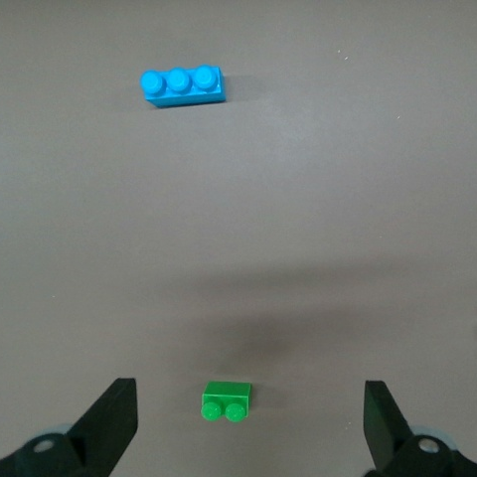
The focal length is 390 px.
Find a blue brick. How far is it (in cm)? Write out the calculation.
Pixel: (179, 86)
Opposite edges: (143, 90), (224, 82)
Span in pixels = √((224 - 143)² + (90 - 82)²) = 81 px
Actual span ≈ 9.7 cm
Depth = focal length · actual span / span in pixels = 390 · 9.7 / 81 = 46.7 cm
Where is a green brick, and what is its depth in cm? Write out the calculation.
Pixel: (226, 399)
Opposite edges: (202, 399), (248, 403)
Span in pixels = √((248 - 202)² + (403 - 399)²) = 46 px
Actual span ≈ 6.3 cm
Depth = focal length · actual span / span in pixels = 390 · 6.3 / 46 = 53.4 cm
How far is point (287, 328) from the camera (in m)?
0.539
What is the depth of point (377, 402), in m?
0.130
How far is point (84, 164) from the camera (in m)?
0.514
